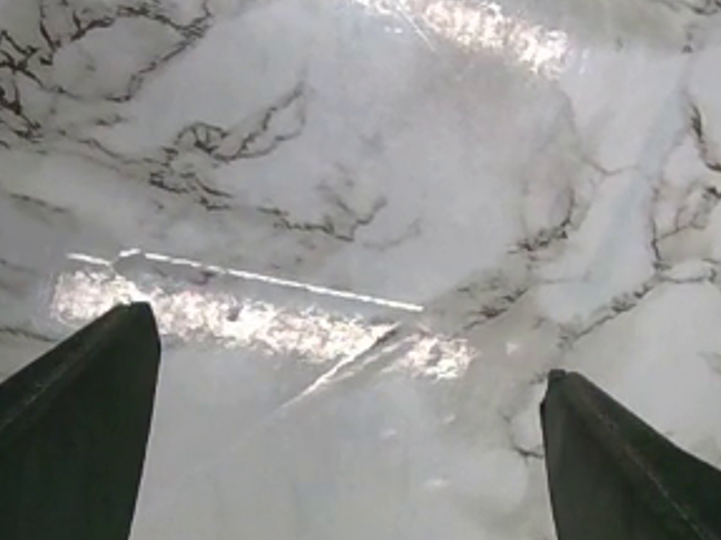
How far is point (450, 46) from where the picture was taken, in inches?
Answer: 8.4 in
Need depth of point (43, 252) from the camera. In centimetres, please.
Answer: 18.9 cm
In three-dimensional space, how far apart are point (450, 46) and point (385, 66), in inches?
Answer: 0.6 in
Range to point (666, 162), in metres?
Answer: 0.249 m
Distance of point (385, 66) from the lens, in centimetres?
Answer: 20.7 cm
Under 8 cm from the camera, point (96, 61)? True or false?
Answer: false
